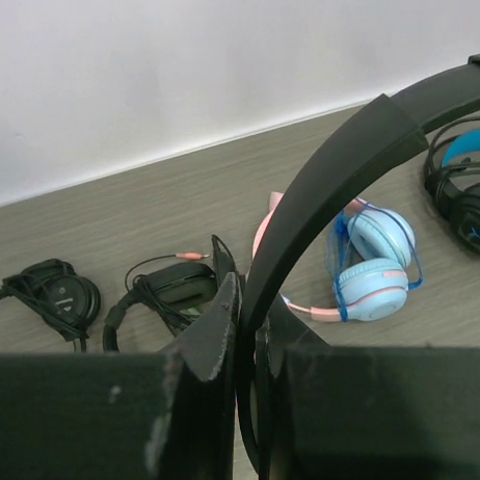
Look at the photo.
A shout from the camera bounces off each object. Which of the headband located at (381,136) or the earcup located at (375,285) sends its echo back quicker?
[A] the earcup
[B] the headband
B
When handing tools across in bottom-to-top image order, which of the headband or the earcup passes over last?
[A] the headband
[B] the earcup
A
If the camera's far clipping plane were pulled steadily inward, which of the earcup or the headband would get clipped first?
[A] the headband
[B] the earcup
B
